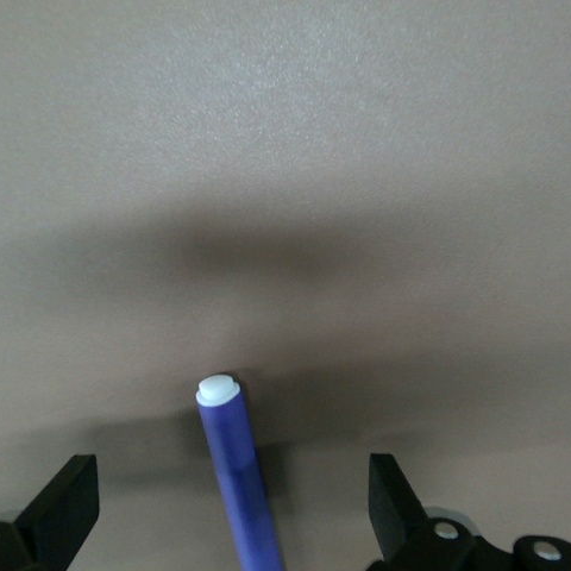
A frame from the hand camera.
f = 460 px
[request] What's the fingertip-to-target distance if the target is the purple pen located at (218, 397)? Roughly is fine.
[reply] 3 cm
